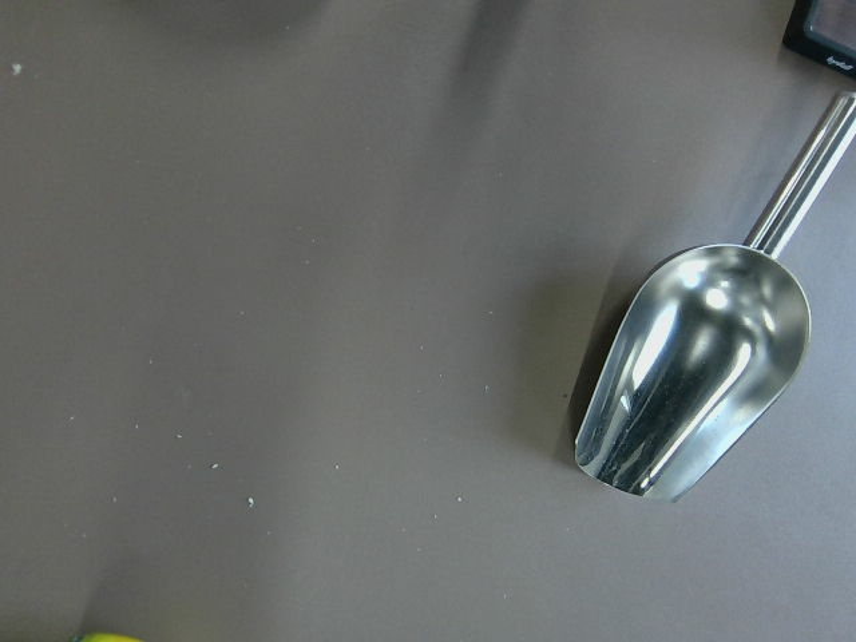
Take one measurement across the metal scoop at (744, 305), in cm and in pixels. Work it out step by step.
Physical size ≈ 8.5 cm
Edges: (686, 251), (801, 359)
Size in the image = √((801 − 686)² + (359 − 251)²) = 158 px
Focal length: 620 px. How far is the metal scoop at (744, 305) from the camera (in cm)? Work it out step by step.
Depth = focal length × physical size ÷ size in the image = 620 × 8.5 ÷ 158 = 33.4 cm
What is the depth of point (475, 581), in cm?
35.0
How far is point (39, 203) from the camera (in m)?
0.321
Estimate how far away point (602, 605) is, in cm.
35.9
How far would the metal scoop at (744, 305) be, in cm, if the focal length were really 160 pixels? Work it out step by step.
Depth = focal length × physical size ÷ size in the image = 160 × 8.5 ÷ 158 = 8.6 cm
